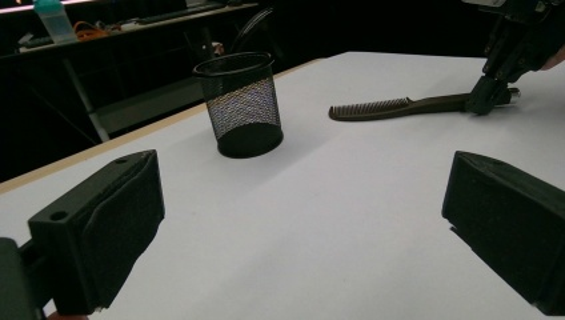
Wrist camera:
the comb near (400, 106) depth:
370 mm
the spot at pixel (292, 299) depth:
174 mm
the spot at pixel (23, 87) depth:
1384 mm
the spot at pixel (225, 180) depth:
297 mm
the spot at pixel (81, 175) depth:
356 mm
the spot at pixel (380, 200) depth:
239 mm
